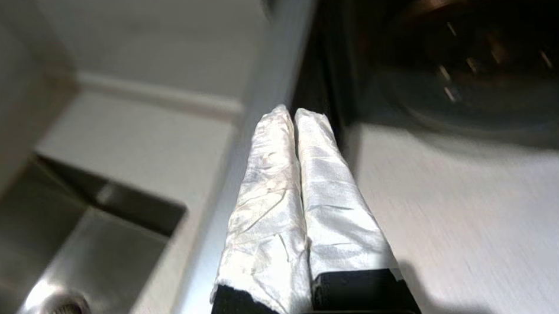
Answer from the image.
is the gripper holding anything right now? no, its two fingers look closed together with nothing between them.
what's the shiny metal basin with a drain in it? it's a stainless steel sink.
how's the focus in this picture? gripper fingers fairly sharp, background blurry
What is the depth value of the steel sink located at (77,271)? 671 mm
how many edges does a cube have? a cube has 12 edges.
